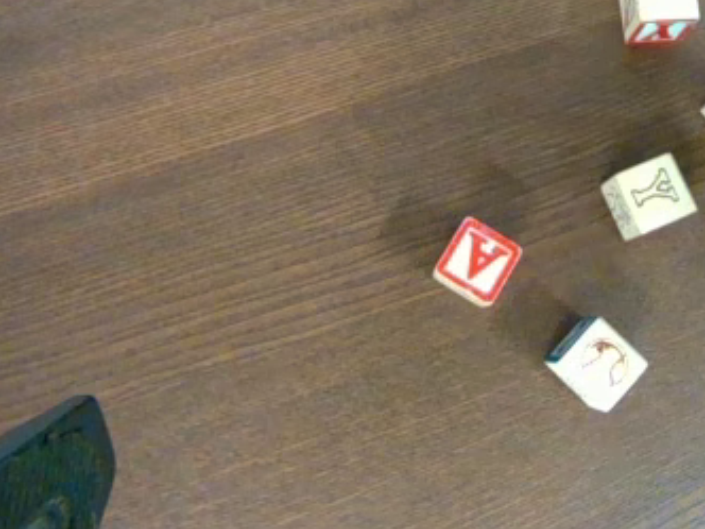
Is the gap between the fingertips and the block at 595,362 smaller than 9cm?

no

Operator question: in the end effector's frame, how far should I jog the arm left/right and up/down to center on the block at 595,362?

6.3cm to the right, 13.1cm down

